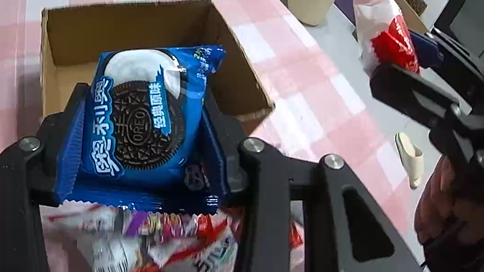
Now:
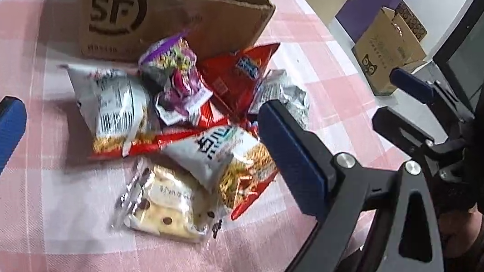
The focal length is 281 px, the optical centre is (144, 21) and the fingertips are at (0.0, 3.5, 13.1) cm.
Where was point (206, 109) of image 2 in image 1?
[204, 218]
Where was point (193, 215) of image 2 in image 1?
out of view
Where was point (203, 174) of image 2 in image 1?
out of view
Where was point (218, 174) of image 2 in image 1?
out of view
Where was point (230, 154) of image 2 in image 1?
out of view
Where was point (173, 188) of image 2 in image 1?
out of view
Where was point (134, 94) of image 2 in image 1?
[124, 245]
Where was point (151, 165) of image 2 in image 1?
out of view
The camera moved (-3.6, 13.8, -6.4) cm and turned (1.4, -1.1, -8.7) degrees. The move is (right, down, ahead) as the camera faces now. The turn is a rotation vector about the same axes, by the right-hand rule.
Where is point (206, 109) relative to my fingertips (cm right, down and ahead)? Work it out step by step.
In image 1: (204, 218)
Lens distortion: too large to triangulate
Depth by eye ≈ 30.7 cm
Right of the camera ≈ 7.1 cm
Down from the camera ≈ 10.2 cm
From the fingertips = (right, down, depth) - fingertips = (7.1, 10.2, 30.7) - (0.0, 3.5, 13.1) = (7.1, 6.7, 17.6) cm
Would the fingertips close on that exact spot? no
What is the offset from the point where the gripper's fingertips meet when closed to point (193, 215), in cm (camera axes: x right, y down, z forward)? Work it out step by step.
In image 1: out of view, so can't triangulate
Depth by eye ≈ 22.6 cm
Right of the camera ≈ 4.9 cm
Down from the camera ≈ 19.2 cm
From the fingertips = (right, down, depth) - fingertips = (4.9, 19.2, 22.6) - (0.0, 3.5, 13.1) = (4.9, 15.7, 9.5) cm
Would the fingertips close on that exact spot? no
